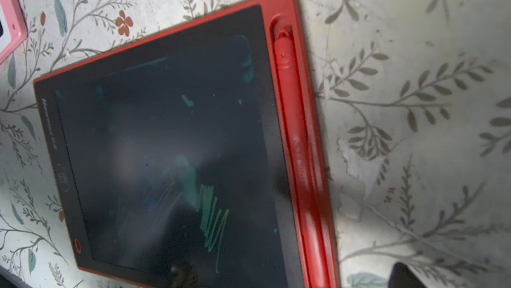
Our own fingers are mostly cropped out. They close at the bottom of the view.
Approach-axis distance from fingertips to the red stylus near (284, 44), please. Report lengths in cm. I'd say 5.0 centimeters.
